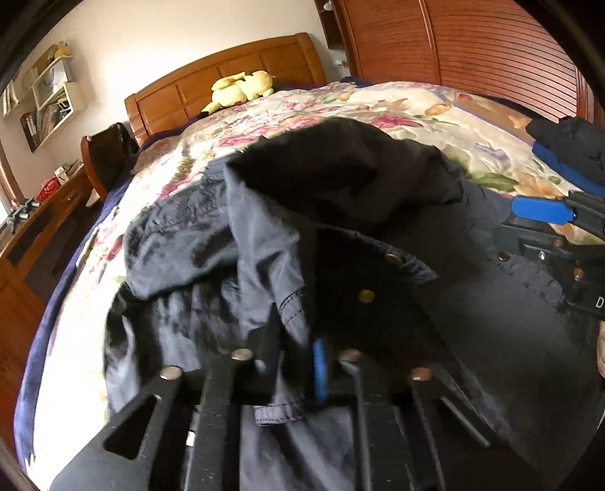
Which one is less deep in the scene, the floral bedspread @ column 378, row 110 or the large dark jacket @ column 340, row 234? the large dark jacket
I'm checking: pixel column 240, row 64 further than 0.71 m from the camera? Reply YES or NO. YES
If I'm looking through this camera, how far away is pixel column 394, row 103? 0.562 m
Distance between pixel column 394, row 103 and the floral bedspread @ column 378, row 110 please 0.071 m
